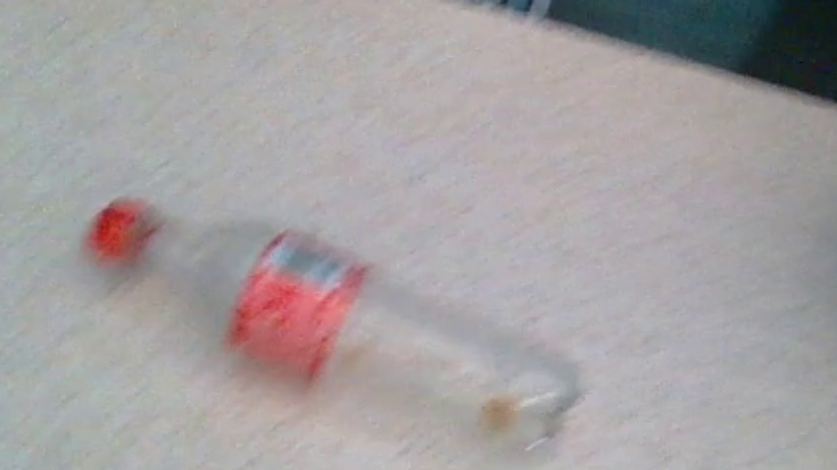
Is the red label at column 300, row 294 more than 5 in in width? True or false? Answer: false
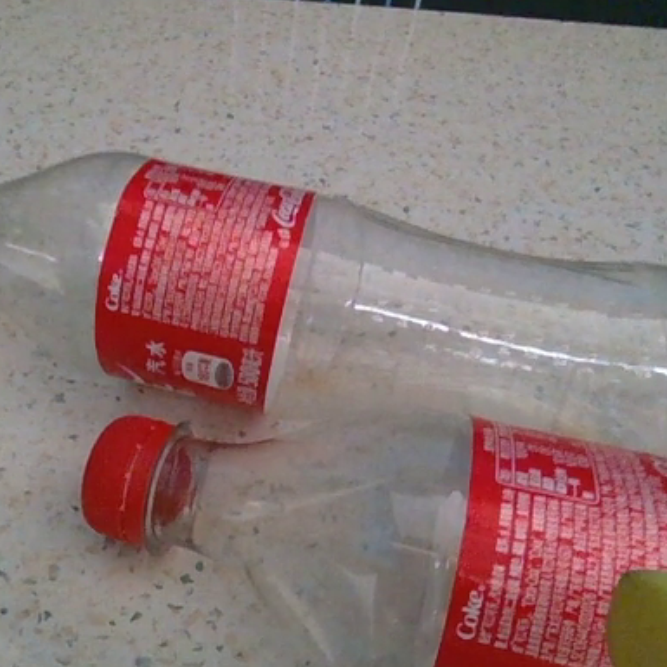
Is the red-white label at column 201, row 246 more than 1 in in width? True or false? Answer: true
